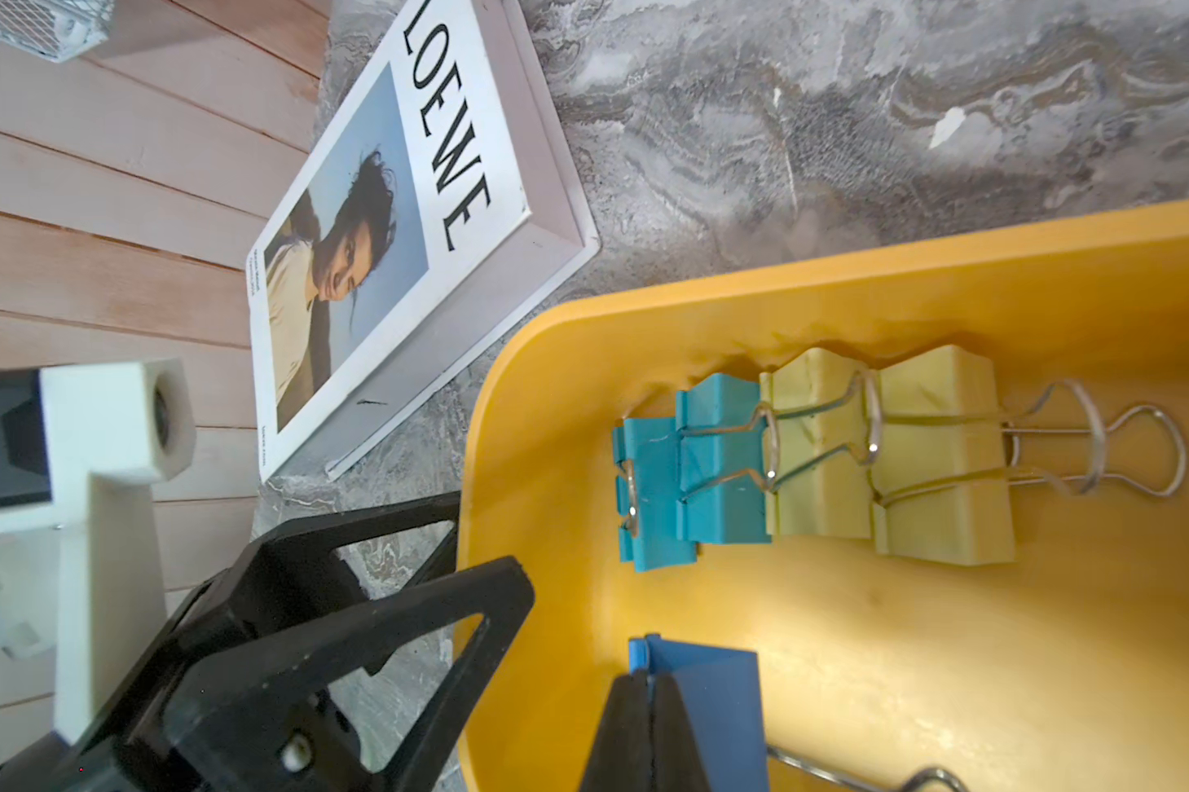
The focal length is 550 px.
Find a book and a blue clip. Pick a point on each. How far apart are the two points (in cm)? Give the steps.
Book: pixel (427, 232), depth: about 26.1 cm
Blue clip: pixel (720, 511), depth: about 17.6 cm
Offset in the image plane: about 16.7 cm
Depth offset = 26.1 - 17.6 = 8.5 cm
Total distance = sqrt(offset in the image plane^2 + depth offset^2) = sqrt(16.7^2 + 8.5^2) = 18.7 cm
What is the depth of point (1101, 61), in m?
0.149
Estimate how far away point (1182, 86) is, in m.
0.139
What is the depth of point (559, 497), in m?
0.212
